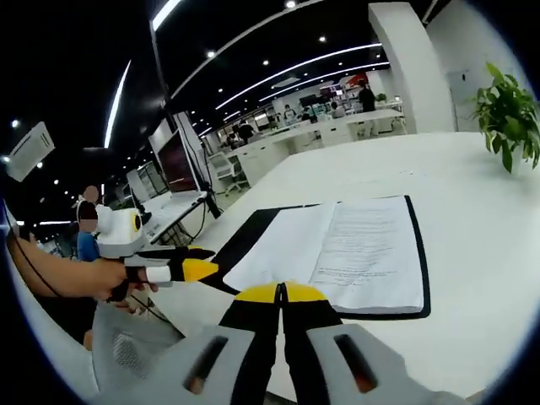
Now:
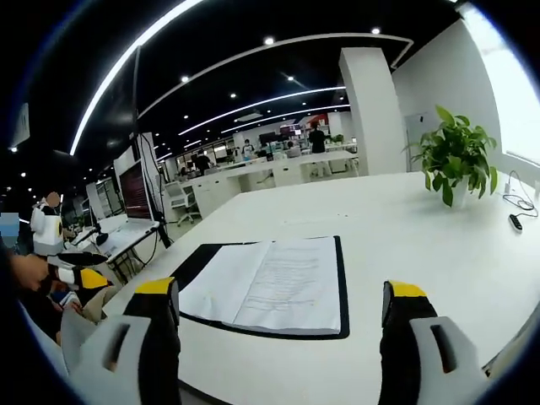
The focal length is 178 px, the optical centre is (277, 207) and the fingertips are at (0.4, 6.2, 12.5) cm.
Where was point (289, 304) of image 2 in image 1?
[367, 276]
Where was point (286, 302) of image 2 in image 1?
[363, 274]
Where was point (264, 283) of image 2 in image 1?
[335, 252]
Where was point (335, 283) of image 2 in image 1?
[414, 251]
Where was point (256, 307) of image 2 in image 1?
[329, 281]
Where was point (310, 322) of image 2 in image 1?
[394, 299]
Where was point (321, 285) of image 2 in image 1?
[401, 253]
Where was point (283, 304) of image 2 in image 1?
[359, 276]
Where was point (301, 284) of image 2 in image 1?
[378, 252]
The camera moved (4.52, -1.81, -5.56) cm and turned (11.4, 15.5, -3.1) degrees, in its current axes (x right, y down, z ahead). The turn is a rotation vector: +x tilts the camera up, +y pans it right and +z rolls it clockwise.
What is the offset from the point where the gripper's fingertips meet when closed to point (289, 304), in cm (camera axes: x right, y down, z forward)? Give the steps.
Same point in image 1: (367, 276)
Lens distortion: too large to triangulate
Depth by eye ≈ 29.0 cm
Right of the camera ≈ 2.3 cm
Down from the camera ≈ 17.7 cm
From the fingertips = (right, down, depth) − fingertips = (2.3, 17.7, 29.0) − (0.4, 6.2, 12.5) = (1.9, 11.5, 16.5) cm
Would the fingertips close on that exact spot? no
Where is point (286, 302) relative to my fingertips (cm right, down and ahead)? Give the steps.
Same point in image 1: (363, 274)
Lens distortion: too large to triangulate
Depth by eye ≈ 29.5 cm
Right of the camera ≈ 1.7 cm
Down from the camera ≈ 17.6 cm
From the fingertips = (right, down, depth) − fingertips = (1.7, 17.6, 29.5) − (0.4, 6.2, 12.5) = (1.3, 11.4, 17.0) cm
Would the fingertips close on that exact spot? no
